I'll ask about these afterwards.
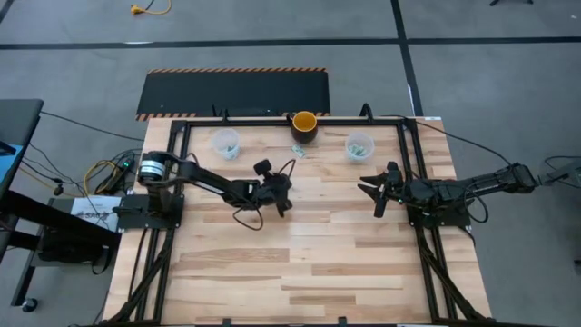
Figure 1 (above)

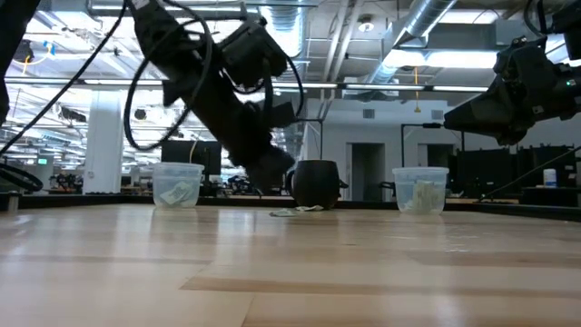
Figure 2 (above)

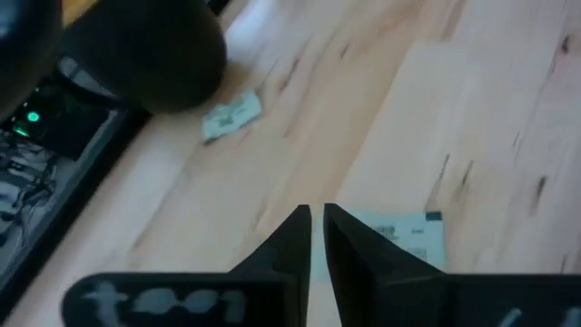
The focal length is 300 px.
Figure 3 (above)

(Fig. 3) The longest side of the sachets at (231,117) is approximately 5.1 centimetres.
